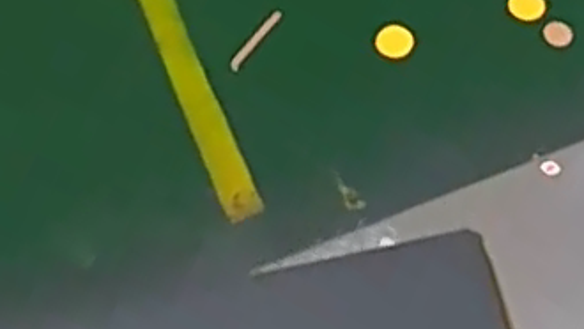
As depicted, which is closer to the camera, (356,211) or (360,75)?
(356,211)

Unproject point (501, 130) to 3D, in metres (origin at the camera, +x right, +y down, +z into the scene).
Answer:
(0.174, -0.029, 0.843)

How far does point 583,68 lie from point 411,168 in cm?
16.3

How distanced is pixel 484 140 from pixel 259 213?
21.8 centimetres

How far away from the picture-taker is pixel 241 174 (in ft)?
2.471

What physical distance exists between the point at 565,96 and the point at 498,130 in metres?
0.062

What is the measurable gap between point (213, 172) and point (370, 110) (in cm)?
19.1

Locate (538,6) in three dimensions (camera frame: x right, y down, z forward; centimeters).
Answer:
(19.6, -12.6, 80.6)

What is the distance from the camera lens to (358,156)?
0.843 meters

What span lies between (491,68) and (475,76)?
1.5 centimetres

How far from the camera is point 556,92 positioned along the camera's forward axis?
826mm

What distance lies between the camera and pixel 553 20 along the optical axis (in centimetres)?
81.5

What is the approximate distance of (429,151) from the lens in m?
0.848

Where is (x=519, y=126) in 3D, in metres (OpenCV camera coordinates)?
(0.187, -0.031, 0.836)

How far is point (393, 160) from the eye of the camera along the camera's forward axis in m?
0.833

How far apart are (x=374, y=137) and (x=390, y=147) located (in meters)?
0.029

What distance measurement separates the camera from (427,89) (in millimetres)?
875

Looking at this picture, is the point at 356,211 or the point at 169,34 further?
the point at 169,34

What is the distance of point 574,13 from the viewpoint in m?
0.829

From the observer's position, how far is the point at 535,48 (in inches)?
33.13

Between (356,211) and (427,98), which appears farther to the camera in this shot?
(427,98)
